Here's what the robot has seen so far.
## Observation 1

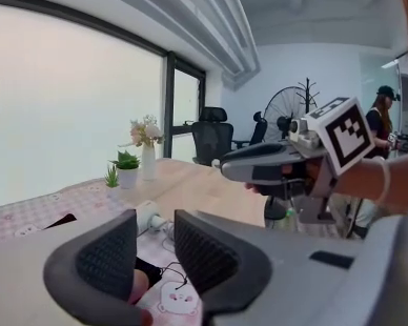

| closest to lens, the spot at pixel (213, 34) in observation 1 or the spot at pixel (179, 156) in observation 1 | spot at pixel (213, 34) in observation 1 |
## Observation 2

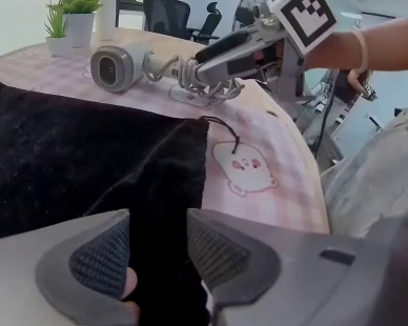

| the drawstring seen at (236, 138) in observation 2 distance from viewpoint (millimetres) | 232 |
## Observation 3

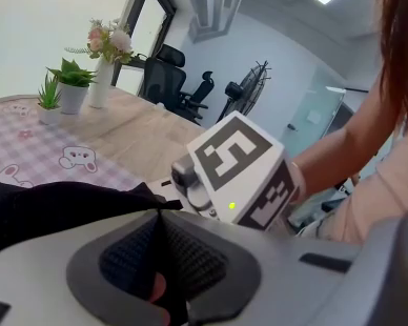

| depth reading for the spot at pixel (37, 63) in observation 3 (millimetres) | 448 |
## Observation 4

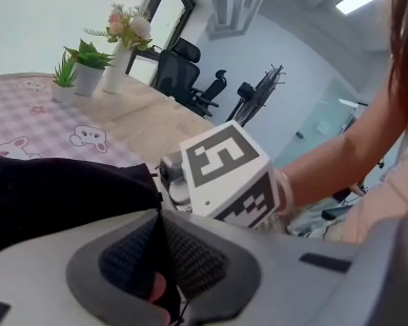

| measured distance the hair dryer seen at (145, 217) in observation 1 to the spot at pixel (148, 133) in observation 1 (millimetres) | 390 |
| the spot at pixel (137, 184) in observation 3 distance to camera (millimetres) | 316 |
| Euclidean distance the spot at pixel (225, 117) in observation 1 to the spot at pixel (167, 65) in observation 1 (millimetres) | 894 |
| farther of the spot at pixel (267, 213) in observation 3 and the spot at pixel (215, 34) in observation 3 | spot at pixel (215, 34) in observation 3 |
